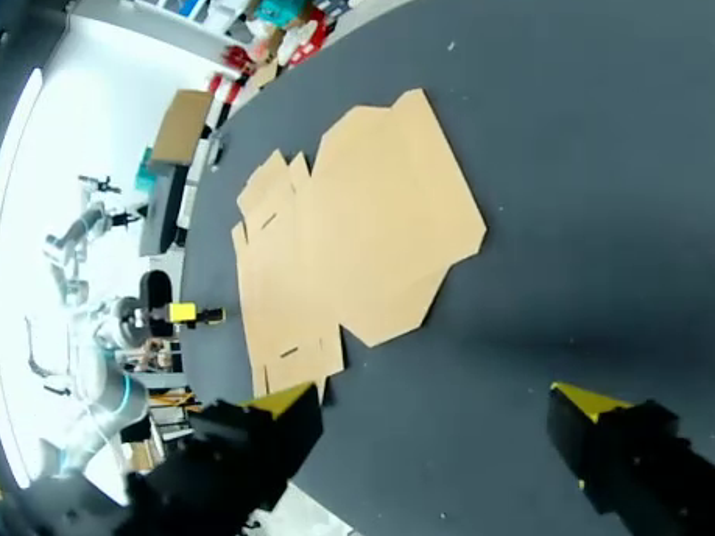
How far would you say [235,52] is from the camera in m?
2.85

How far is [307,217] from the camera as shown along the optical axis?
403mm

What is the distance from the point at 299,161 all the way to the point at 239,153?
0.926 ft

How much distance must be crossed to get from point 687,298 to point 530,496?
0.609 feet

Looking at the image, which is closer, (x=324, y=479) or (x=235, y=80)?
(x=324, y=479)

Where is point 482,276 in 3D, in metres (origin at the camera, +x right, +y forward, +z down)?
(0.094, 0.234, 0.007)

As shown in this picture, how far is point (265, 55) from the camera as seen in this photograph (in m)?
2.50

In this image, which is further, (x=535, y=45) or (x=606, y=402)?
(x=535, y=45)

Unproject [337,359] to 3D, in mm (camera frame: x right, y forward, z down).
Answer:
(-24, 337, 95)

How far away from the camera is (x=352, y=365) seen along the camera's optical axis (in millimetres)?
321

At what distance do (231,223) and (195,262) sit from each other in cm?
23.1

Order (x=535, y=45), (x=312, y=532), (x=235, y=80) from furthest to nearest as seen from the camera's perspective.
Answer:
1. (x=235, y=80)
2. (x=312, y=532)
3. (x=535, y=45)

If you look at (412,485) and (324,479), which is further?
(324,479)

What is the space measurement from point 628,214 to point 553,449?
175mm

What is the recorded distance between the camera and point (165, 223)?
126.8 centimetres

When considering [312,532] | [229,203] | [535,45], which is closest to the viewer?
[535,45]

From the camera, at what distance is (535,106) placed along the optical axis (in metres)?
0.21

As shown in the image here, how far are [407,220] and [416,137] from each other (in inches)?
3.30

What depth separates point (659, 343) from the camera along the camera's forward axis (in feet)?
0.44

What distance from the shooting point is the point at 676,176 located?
5.17 inches

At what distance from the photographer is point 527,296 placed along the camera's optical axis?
0.21 m

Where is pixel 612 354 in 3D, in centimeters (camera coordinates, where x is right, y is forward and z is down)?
(16.0, 15.7, 5.8)

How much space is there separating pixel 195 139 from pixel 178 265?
1747mm
